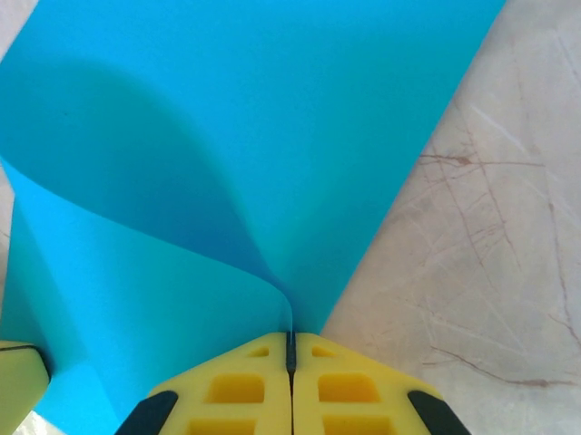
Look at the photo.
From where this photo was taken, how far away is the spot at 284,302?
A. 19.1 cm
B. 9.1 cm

B

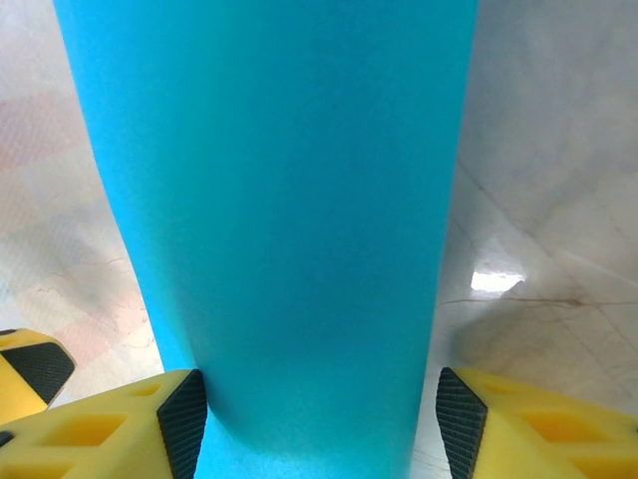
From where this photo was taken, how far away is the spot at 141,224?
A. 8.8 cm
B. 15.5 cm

A

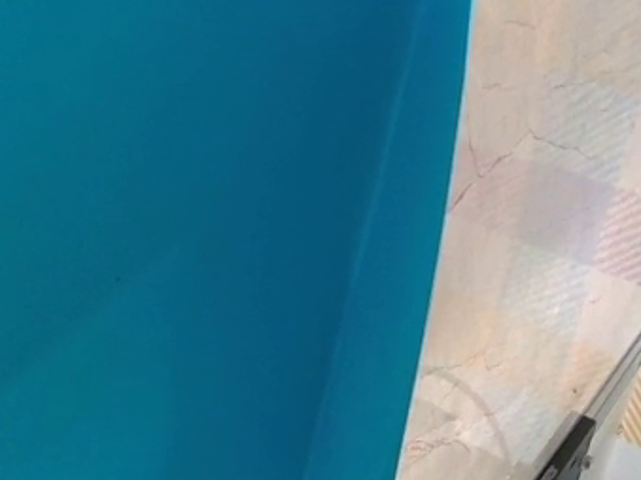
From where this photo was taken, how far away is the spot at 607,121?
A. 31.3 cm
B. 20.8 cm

A

